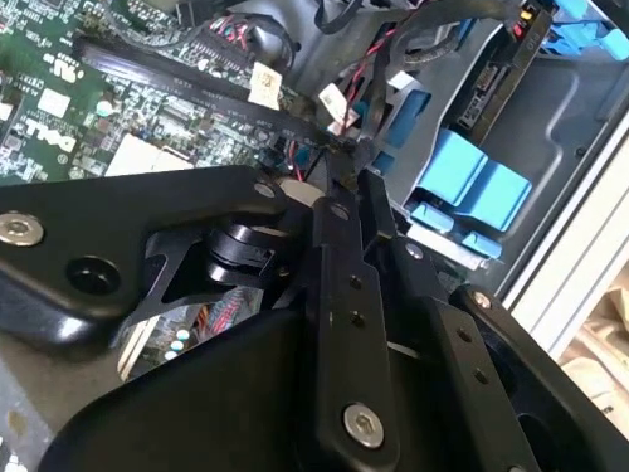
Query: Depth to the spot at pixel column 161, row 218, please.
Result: About 8.6 cm.
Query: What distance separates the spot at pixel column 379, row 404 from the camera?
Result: About 6.8 cm.
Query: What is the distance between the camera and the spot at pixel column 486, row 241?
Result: About 22.1 cm.
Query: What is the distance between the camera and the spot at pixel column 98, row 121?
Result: About 28.1 cm.
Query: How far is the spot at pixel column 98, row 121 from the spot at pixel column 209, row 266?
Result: About 21.3 cm.
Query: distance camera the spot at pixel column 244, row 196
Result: About 10.5 cm.
